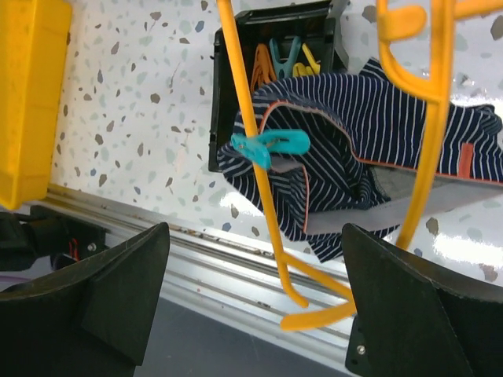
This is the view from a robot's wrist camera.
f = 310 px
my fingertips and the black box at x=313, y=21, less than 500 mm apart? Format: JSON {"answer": true}
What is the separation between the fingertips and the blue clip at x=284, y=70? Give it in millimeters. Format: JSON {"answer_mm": 251}
